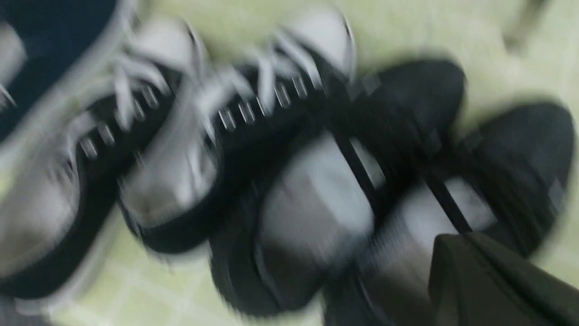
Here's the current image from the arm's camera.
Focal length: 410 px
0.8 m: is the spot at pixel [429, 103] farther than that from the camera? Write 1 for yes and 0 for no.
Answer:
0
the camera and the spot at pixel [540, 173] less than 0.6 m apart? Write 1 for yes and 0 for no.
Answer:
1
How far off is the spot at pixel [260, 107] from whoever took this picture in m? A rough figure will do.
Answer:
0.34 m
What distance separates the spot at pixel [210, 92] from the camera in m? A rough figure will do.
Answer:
0.34 m
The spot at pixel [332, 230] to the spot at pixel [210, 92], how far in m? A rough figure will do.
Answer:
0.15 m
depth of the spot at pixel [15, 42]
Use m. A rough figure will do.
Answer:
0.41 m
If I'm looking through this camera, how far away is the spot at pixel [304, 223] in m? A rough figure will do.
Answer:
0.31 m
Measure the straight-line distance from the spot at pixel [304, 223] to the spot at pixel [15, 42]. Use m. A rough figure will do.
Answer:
0.34 m
